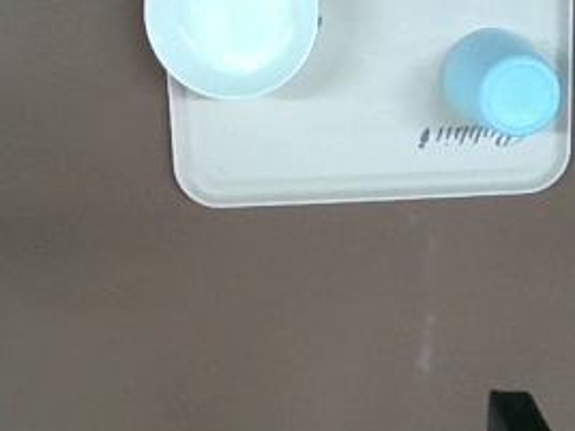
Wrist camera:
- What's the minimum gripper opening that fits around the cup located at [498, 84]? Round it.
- 3 inches
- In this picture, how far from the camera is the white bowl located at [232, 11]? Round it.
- 24 inches
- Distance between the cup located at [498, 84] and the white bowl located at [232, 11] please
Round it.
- 8 inches
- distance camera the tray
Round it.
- 25 inches
